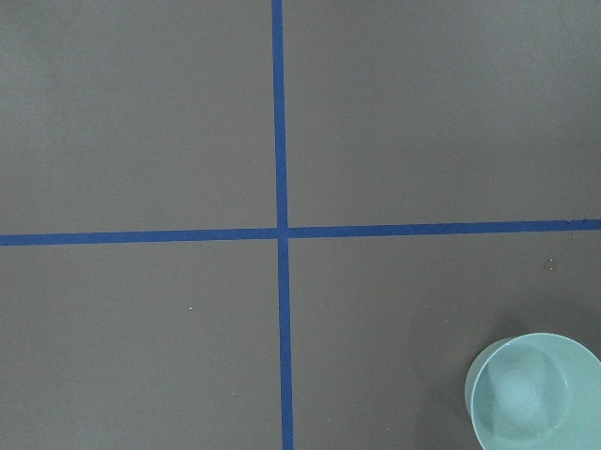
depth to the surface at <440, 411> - 397 mm
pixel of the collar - can't see any collar
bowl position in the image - <535, 393>
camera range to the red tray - can't see any red tray
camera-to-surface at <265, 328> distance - 400 mm
